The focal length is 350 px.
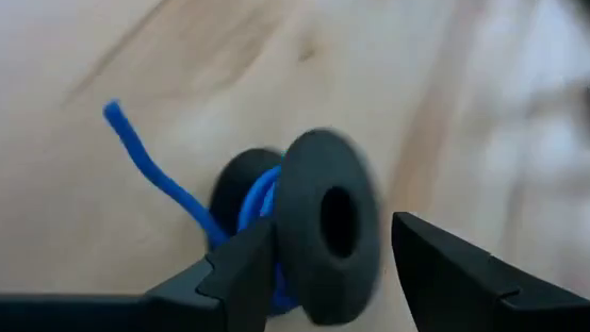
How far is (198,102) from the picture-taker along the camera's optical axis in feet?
0.526

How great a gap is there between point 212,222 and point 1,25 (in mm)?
107

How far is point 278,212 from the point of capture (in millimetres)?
105

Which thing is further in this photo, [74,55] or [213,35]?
[213,35]

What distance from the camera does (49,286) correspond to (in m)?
0.116

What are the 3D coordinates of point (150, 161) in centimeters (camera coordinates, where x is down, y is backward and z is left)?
(-0.2, -13.8, 5.7)

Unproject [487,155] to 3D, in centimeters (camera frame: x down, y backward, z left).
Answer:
(-0.8, -27.6, -15.6)

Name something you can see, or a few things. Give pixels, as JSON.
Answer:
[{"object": "blue cord", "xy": [262, 203]}, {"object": "small black spool", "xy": [325, 229]}]

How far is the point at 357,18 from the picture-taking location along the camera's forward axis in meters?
0.235

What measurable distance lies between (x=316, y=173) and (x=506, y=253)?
0.711ft

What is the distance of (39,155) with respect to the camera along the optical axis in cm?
12.4

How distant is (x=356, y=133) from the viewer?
0.680ft

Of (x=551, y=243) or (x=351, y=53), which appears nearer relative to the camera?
(x=351, y=53)

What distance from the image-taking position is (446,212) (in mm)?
232

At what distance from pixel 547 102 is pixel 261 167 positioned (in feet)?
1.189

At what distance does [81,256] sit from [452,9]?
0.335m

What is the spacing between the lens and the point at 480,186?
26.1 centimetres
